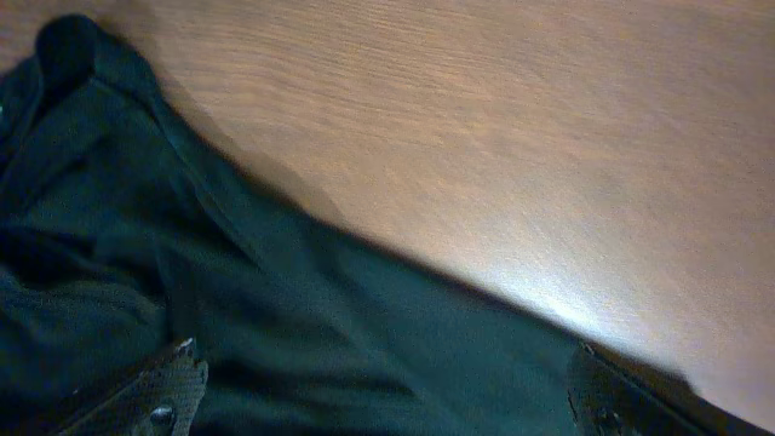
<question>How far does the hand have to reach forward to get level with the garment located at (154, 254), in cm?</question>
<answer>16 centimeters</answer>
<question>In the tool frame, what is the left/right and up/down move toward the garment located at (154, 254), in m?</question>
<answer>0.16 meters to the left; 0.06 meters down</answer>
